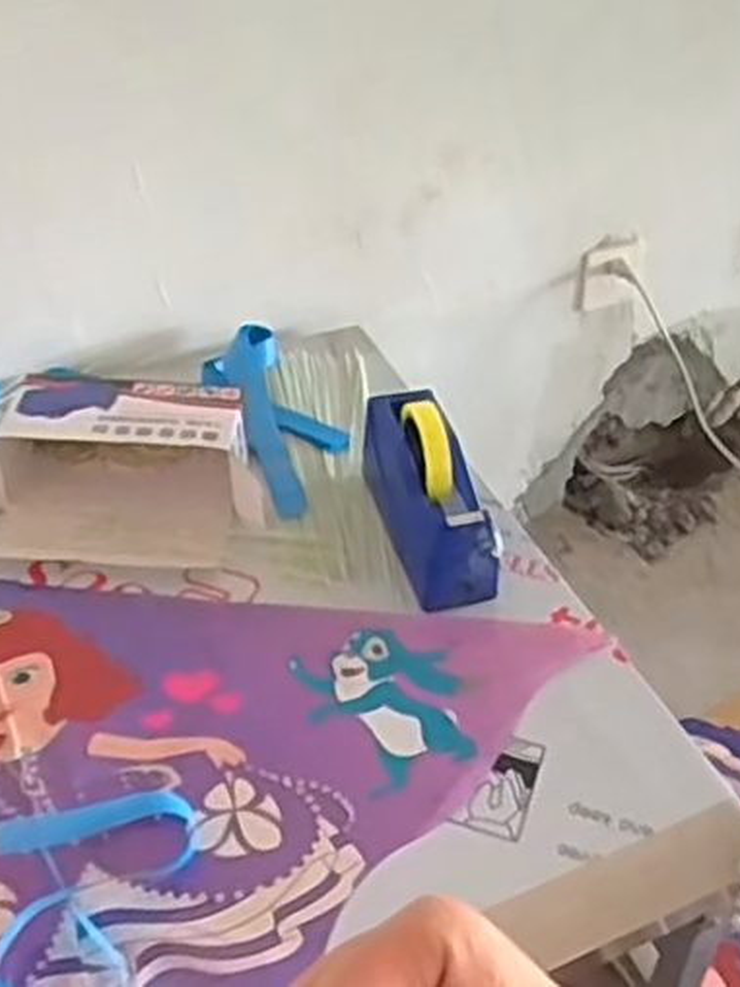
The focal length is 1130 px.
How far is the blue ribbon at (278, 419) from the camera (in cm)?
115.7
